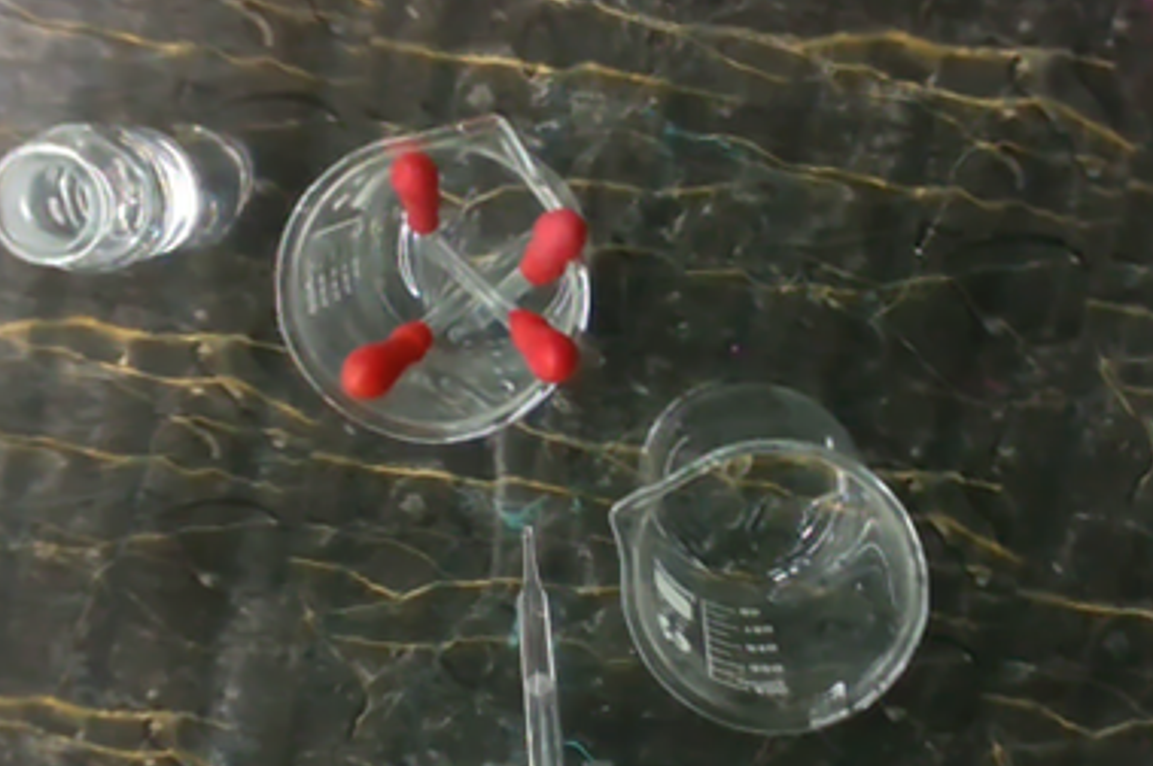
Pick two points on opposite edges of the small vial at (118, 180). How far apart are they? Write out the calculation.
Real size ≈ 4.4 cm
Edges: (118, 129), (118, 269)
Size in the image = 269 − 129 = 140 px
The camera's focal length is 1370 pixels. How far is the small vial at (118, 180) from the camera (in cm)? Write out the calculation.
Depth = focal length × real size / size in the image = 1370 × 4.4 / 140 = 43.1 cm
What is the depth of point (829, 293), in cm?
46.8
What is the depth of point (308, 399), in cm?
48.6
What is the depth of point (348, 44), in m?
0.46
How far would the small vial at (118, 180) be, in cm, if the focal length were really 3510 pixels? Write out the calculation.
Depth = focal length × real size / size in the image = 3510 × 4.4 / 140 = 110.3 cm
